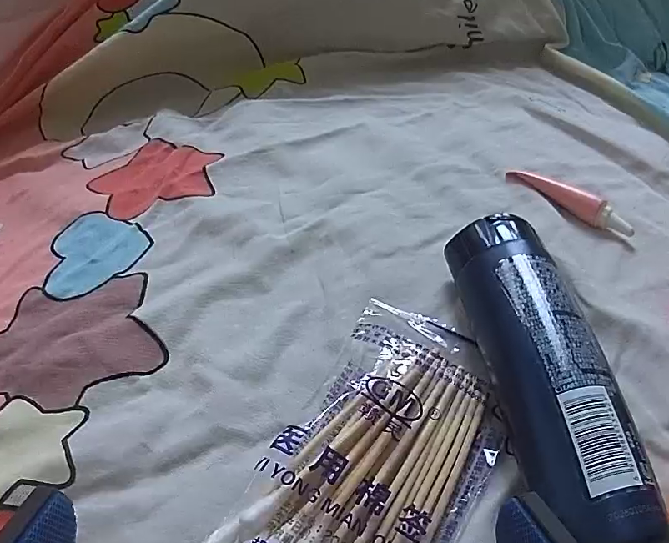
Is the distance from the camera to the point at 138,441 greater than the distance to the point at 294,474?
Yes

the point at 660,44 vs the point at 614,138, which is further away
The point at 660,44 lies farther out.

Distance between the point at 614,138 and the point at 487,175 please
Approximately 13.0 centimetres.

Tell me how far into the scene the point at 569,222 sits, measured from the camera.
It's about 23.6 centimetres away.

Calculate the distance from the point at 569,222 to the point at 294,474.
Roughly 18.6 centimetres.

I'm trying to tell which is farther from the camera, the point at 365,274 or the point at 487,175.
That would be the point at 487,175.

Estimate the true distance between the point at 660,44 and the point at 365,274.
Close to 50.9 centimetres.

